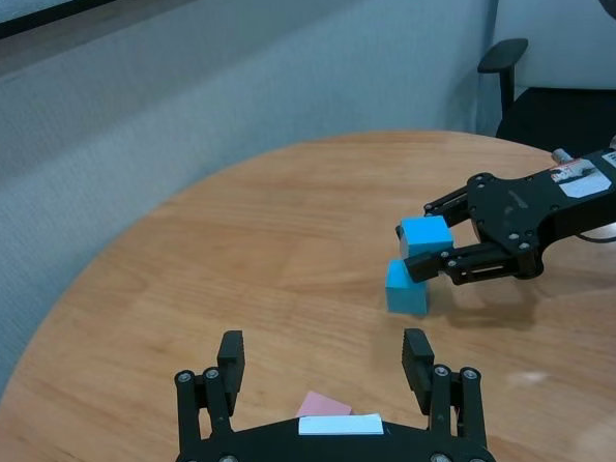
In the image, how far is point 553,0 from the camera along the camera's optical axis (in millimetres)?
1112

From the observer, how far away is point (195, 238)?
468 millimetres

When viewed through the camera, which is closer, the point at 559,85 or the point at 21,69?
the point at 21,69

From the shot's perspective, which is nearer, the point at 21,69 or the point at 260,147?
the point at 21,69

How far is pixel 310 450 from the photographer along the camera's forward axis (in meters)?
0.100

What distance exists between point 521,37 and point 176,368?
1.330 metres

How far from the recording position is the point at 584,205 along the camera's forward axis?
0.248m

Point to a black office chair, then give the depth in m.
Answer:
(504, 56), 1.106 m

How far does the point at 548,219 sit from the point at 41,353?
0.436 metres

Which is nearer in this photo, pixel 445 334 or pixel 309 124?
pixel 445 334

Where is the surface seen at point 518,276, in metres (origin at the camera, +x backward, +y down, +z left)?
(-0.254, 0.028, -0.130)

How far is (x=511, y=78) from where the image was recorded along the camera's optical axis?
1170mm

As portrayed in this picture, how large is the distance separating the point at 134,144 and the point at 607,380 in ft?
1.685

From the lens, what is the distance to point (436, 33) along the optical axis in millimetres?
1023

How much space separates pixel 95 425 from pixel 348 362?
199mm

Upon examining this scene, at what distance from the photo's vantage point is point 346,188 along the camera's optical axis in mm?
481

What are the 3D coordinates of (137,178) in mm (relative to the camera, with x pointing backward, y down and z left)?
(-517, -67, 220)

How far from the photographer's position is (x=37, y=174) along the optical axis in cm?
42.6
